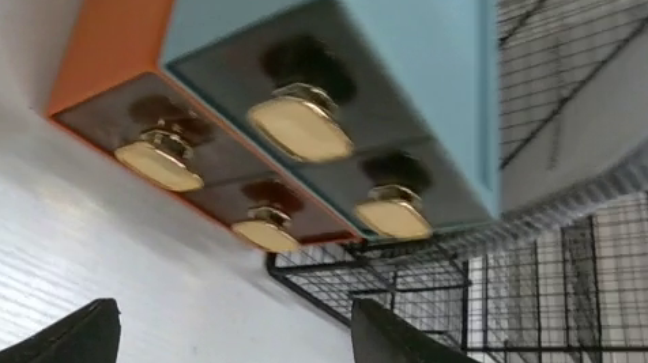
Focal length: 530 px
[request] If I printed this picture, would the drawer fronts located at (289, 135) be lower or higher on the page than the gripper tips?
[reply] The drawer fronts located at (289, 135) is higher in the picture.
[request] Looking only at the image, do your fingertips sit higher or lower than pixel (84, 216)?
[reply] The fingertips are lower in the image.
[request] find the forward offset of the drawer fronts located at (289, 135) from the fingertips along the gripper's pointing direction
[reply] Looks like 0.067 meters.
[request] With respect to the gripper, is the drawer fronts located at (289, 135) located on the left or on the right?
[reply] My answer: right.
